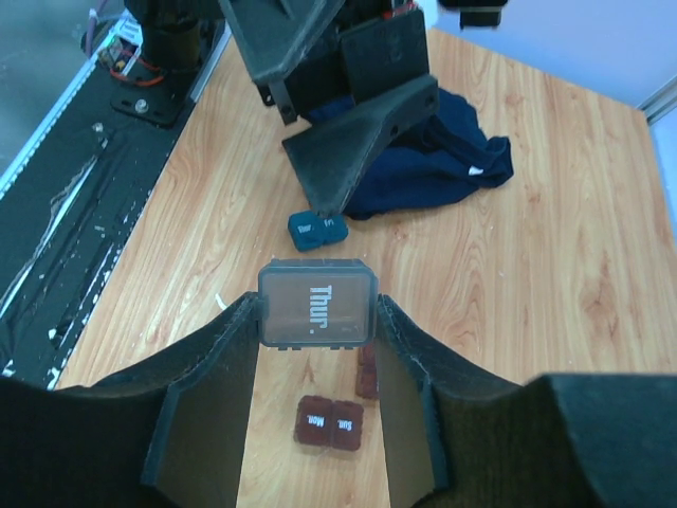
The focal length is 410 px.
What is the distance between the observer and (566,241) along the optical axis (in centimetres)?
55.4

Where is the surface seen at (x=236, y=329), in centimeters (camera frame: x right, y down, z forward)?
(-2.6, 2.1, 10.9)

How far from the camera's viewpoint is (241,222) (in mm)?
439

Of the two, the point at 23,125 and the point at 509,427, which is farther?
the point at 23,125

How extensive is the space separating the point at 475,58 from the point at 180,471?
2.462 feet

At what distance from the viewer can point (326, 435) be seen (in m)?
0.35

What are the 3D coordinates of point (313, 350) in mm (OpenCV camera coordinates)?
(-21, 97, 401)

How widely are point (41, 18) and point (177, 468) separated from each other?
0.60 metres

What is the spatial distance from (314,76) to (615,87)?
74.7cm

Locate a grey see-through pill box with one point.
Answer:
[314,296]

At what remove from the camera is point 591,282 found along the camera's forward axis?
53.5 cm

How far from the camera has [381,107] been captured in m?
0.24

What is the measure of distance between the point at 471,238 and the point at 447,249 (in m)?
0.04

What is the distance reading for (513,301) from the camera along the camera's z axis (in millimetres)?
490

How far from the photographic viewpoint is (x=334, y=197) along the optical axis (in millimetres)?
201

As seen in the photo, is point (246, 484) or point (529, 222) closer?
point (246, 484)

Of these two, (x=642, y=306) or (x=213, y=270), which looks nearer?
(x=213, y=270)

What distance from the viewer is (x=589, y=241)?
0.57 m
